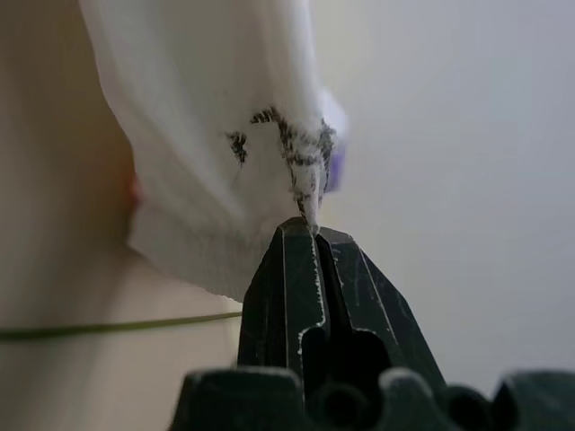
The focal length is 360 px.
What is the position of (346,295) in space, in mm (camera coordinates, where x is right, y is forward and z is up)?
(12, 64, -15)

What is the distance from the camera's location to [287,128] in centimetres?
7.6

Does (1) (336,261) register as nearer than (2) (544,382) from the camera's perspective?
No

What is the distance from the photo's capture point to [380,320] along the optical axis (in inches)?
2.40

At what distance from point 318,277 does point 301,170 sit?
2.4cm

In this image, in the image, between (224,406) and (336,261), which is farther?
(336,261)

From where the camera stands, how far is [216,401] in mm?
46

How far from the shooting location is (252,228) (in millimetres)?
109

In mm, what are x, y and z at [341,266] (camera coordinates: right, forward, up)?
(12, 70, -10)

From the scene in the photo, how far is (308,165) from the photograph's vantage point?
0.249ft

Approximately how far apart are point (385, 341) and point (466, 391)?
0.043ft

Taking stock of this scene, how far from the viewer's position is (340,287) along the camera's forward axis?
66mm

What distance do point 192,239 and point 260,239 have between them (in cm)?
4.2

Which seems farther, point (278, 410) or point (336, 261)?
point (336, 261)

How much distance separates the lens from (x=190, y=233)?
0.451 feet

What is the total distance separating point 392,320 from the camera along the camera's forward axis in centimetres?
6.1

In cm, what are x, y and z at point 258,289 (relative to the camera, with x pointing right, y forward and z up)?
(-0.5, 6.9, -1.4)

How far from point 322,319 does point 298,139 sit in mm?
36

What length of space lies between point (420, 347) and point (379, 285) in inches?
0.50

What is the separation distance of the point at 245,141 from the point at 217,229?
0.129 feet

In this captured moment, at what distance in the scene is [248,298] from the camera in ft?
0.227
